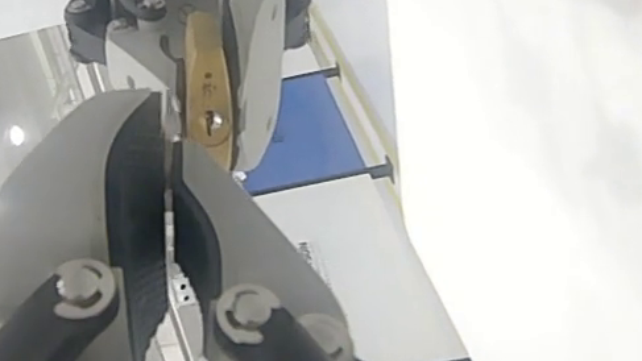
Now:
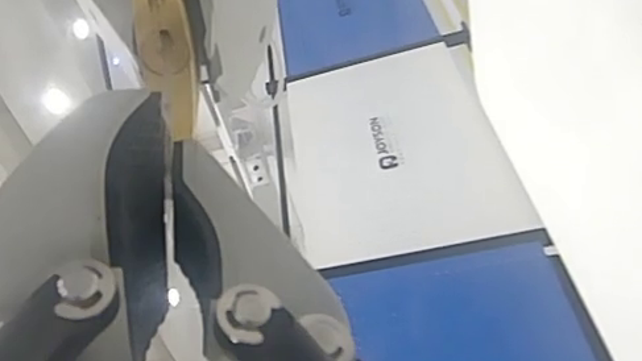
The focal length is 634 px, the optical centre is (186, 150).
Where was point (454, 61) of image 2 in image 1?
[378, 192]
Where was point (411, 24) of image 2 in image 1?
[339, 155]
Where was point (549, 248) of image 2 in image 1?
out of view
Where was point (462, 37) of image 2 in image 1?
[385, 170]
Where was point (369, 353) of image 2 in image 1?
out of view
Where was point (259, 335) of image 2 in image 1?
on the gripper
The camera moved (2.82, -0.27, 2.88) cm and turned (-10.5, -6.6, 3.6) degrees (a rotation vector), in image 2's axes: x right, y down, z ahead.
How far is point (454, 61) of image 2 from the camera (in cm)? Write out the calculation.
Same point in image 1: (378, 192)
Lens distortion: small
Corrected for the turn = (378, 192) rotated by (10.5, 6.6, -3.6) degrees = (461, 59)
Shift in x = 461 - 454 = 7 px, too small to triangulate
Estimated depth ~ 348.3 cm
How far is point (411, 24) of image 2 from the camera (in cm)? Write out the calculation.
Same point in image 1: (339, 155)
Lens distortion: small
Corrected for the turn = (339, 155) rotated by (10.5, 6.6, -3.6) degrees = (419, 23)
Shift in x = 419 - 411 = 8 px, too small to triangulate
Estimated depth ~ 385.2 cm
